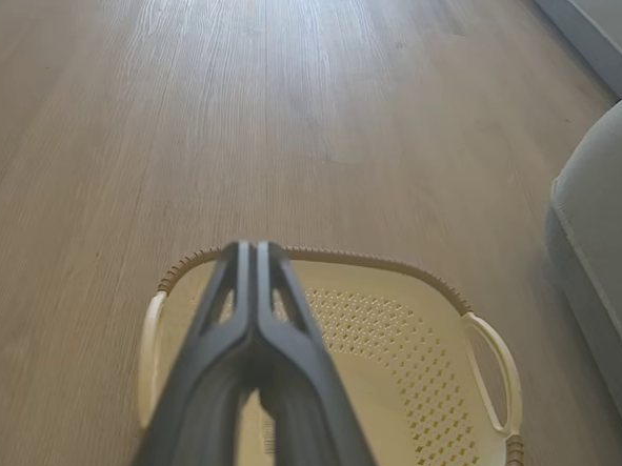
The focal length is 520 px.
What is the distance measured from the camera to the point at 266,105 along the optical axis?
35.96 inches

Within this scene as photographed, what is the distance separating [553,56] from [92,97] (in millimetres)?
1140

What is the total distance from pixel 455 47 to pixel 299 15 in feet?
1.262

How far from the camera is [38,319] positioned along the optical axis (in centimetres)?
55.1

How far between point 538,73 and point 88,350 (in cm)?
117.5

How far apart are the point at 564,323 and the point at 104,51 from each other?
87.8 cm

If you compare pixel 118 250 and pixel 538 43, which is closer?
pixel 118 250

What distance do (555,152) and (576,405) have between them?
554mm

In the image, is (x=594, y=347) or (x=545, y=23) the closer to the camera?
(x=594, y=347)

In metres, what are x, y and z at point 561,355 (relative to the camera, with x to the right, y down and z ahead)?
(0.320, 0.156, 0.701)

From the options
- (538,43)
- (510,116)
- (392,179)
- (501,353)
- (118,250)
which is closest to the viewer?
(501,353)

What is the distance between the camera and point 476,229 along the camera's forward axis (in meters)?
0.825

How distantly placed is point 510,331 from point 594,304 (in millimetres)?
112

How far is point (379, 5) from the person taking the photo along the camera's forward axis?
51.94 inches

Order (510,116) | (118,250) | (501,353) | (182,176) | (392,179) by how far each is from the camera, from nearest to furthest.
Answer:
(501,353)
(118,250)
(182,176)
(392,179)
(510,116)

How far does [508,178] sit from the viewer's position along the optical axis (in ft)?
3.073

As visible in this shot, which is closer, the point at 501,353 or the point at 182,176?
the point at 501,353

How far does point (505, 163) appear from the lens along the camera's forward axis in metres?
0.967

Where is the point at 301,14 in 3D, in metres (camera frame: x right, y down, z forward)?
(-0.023, -0.519, 1.192)

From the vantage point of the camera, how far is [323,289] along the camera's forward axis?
53.2 cm

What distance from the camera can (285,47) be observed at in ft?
3.518

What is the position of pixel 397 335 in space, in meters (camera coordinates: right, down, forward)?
(0.089, 0.107, 0.566)

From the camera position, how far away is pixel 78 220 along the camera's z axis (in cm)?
64.9
